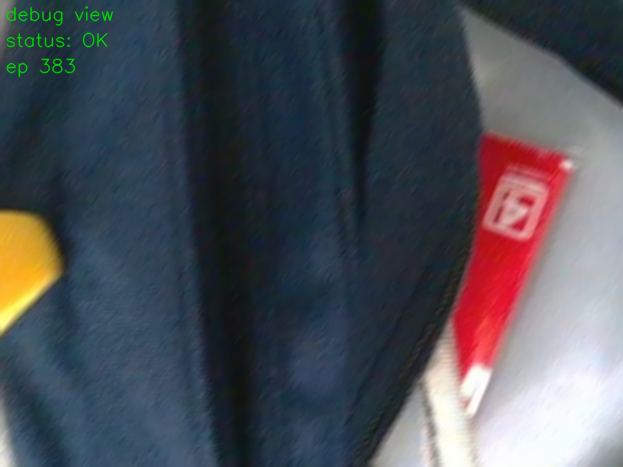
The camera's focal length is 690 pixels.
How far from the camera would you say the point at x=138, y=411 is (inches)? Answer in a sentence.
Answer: The point at x=138, y=411 appears at a camera distance of 5.7 in.
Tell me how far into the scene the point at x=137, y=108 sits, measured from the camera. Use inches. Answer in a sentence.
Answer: Looking through the camera, the point at x=137, y=108 is about 6.0 in away.
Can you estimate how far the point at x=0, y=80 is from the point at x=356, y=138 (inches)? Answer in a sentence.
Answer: The vector from the point at x=356, y=138 to the point at x=0, y=80 has a length of 3.6 in.
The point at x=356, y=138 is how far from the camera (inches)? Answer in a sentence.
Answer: The distance from the camera to the point at x=356, y=138 comes out to 6.3 in.
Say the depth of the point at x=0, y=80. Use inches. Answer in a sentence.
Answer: In this image, the depth of the point at x=0, y=80 is roughly 6.9 in.
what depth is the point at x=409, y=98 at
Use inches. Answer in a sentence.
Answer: The point at x=409, y=98 lies at roughly 6.2 in from the camera.
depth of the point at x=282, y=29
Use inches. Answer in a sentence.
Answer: The distance between the lens and the point at x=282, y=29 is 6.6 in.
